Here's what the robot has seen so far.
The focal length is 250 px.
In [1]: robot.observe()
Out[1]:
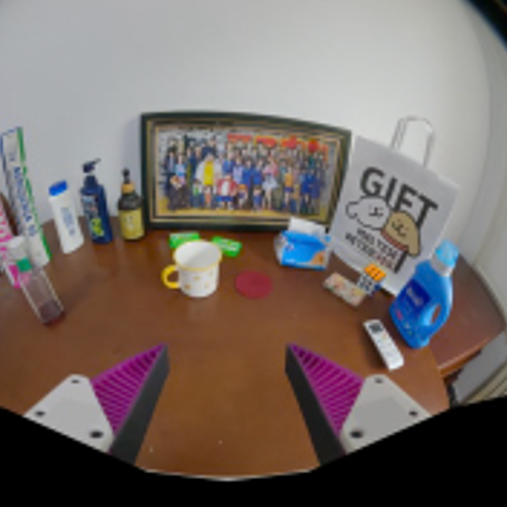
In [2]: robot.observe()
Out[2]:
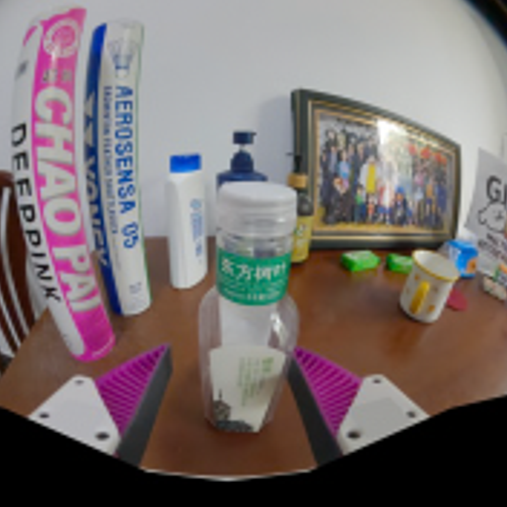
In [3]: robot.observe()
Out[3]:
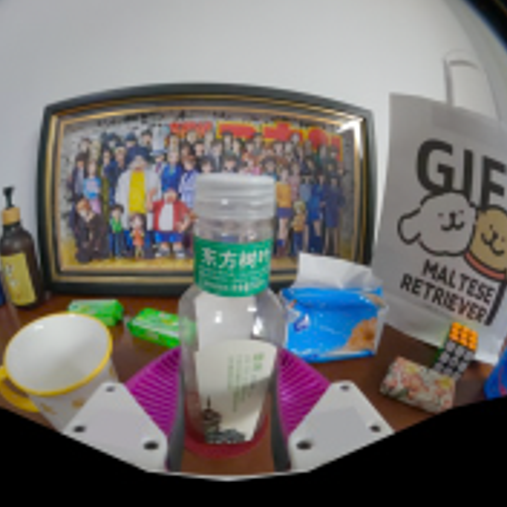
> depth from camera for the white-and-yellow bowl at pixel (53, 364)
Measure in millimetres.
roughly 149 mm
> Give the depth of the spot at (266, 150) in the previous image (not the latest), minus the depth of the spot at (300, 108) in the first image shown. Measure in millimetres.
-130 mm
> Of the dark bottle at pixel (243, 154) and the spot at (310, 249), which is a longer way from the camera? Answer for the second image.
the spot at (310, 249)
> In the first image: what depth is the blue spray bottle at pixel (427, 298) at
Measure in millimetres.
roughly 433 mm
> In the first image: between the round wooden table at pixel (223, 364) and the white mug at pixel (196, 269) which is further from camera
the white mug
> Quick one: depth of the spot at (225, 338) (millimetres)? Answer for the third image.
roughly 100 mm
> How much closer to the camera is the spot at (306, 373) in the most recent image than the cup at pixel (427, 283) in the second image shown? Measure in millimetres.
181 mm
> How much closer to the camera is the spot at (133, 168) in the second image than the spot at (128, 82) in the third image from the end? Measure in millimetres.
271 mm
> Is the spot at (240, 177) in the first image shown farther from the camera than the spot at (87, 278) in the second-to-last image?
yes
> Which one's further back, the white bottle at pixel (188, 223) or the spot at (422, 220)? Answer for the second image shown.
the spot at (422, 220)
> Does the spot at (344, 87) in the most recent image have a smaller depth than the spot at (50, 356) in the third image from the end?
no
